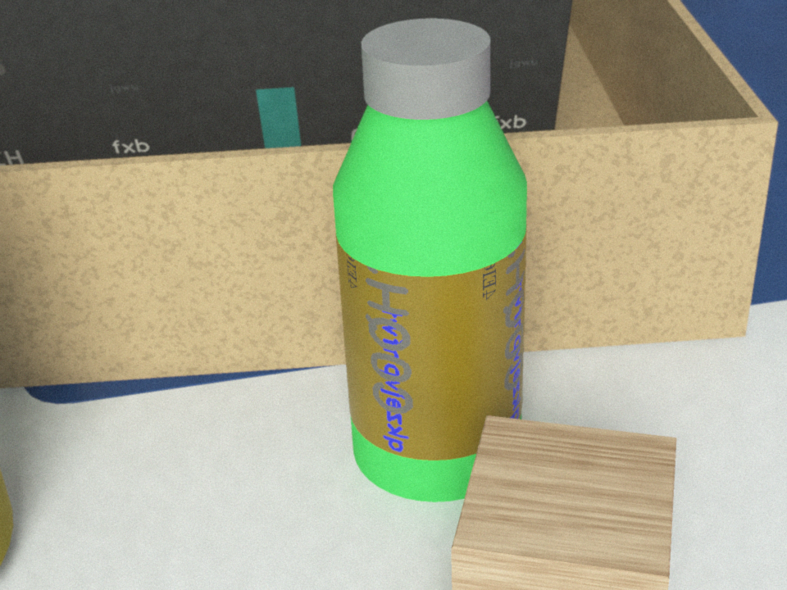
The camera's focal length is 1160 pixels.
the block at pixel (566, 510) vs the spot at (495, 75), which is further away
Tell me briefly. I think the spot at (495, 75).
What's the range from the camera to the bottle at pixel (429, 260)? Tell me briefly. 0.275 m, roughly.
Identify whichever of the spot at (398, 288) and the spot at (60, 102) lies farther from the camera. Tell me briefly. The spot at (60, 102), by depth.
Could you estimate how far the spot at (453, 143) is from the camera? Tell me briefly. Approximately 0.268 m.
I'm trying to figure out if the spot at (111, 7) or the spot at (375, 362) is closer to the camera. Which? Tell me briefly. The spot at (375, 362) is the nearer one.
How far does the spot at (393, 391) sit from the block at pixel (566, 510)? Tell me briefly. Close to 0.065 m.
